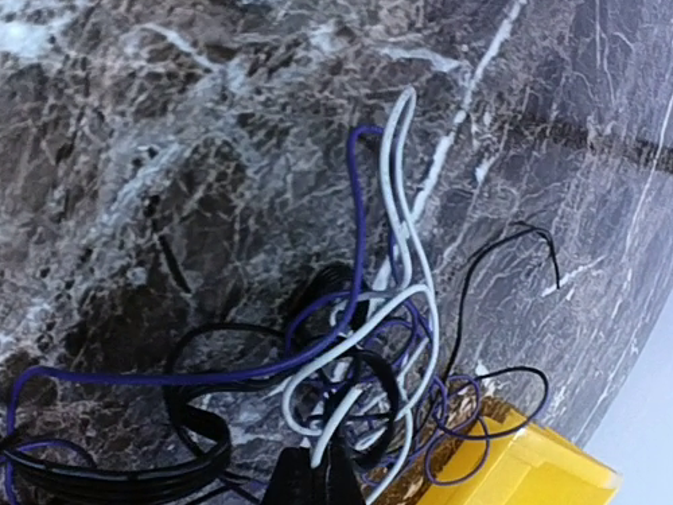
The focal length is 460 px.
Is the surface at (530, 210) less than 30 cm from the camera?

Yes.

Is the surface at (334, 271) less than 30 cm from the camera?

Yes.

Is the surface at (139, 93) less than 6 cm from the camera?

No.

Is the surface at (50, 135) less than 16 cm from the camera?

Yes.

